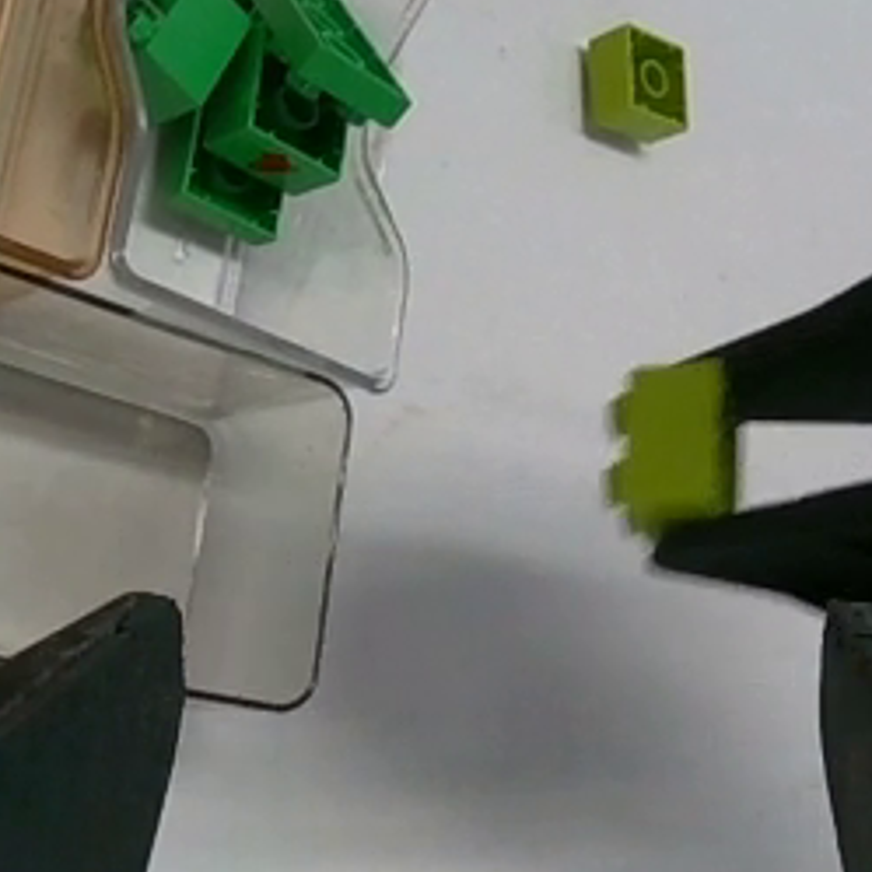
Operator: Would the held lego at pixel (674, 453) be left of centre in a horizontally flipped copy of this image?
Robot: Yes
Operator: To get the held lego at pixel (674, 453) centred in the shot as soon as possible, should the camera turn right or left?
Robot: Right
Operator: Where should a robot be, left or right of the tan container at pixel (50, 82), to push it away from the side edge of the picture it's nearest?
Robot: Left
Operator: Which half of a mirrored copy of this photo contains the part of the tan container at pixel (50, 82), right or left?
Robot: Right
